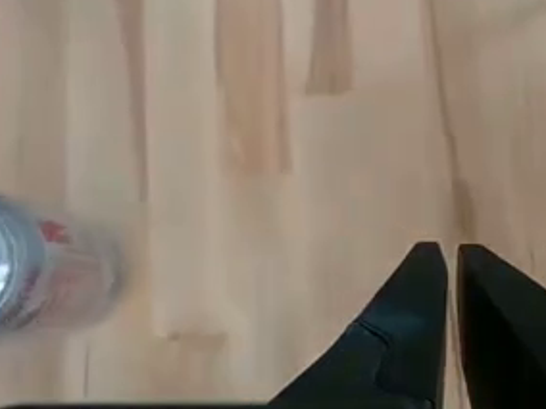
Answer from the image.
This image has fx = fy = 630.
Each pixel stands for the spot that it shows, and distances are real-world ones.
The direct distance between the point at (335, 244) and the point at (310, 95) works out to 9.6 centimetres.
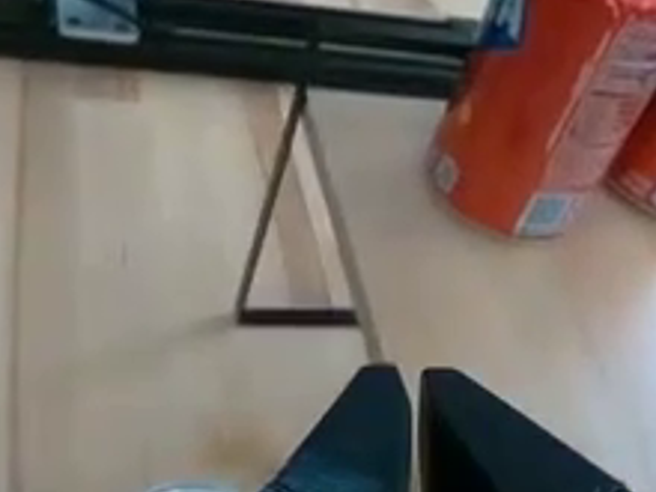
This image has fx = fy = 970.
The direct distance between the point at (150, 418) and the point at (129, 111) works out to 22.8 centimetres.
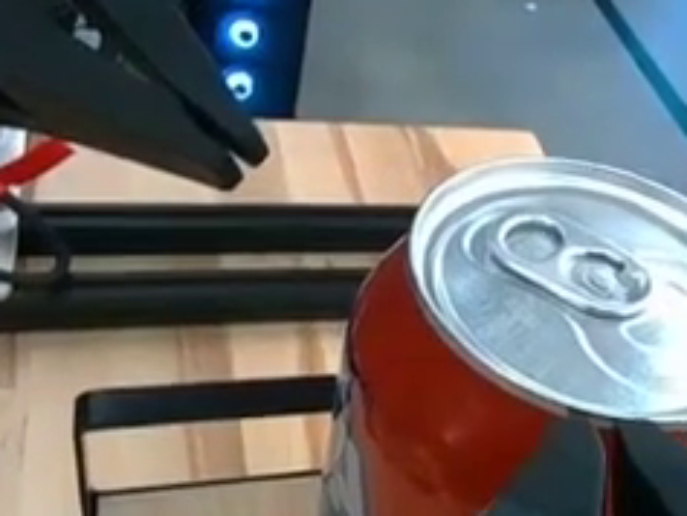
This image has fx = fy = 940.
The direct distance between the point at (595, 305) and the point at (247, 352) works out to 36.8 centimetres.
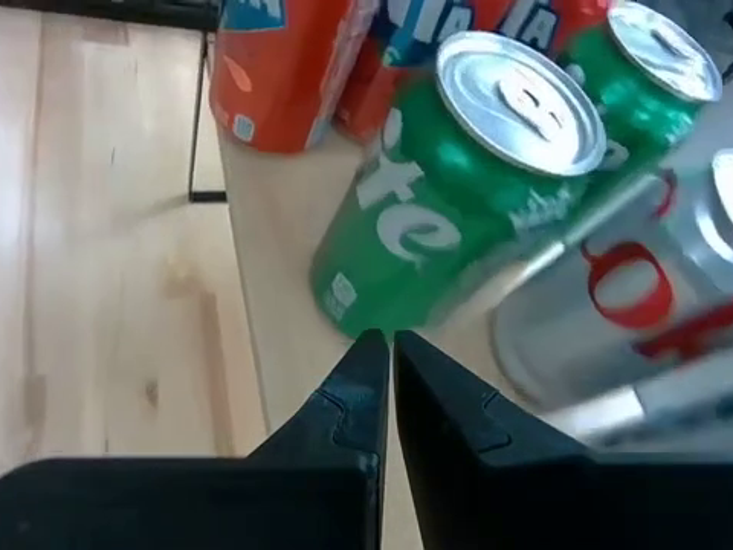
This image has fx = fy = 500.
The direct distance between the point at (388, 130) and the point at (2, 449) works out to 28.8 centimetres.
